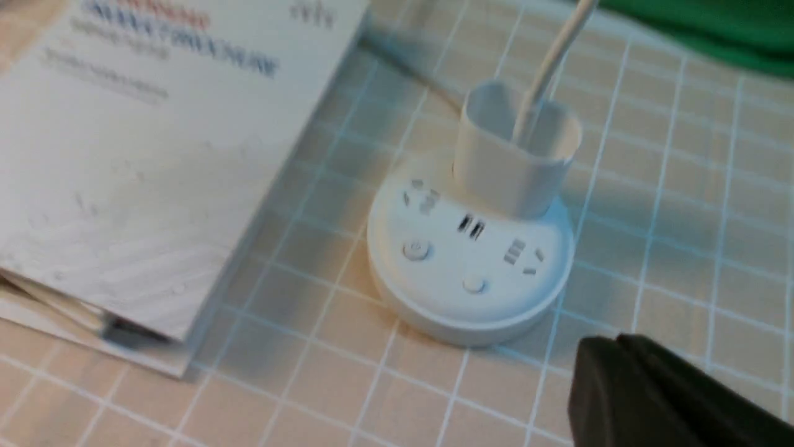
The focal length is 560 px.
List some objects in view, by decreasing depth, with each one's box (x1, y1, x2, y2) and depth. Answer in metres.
1. green cloth: [600, 0, 794, 78], 0.463 m
2. white product brochure: [0, 0, 368, 376], 0.366 m
3. white round desk lamp: [367, 0, 597, 346], 0.354 m

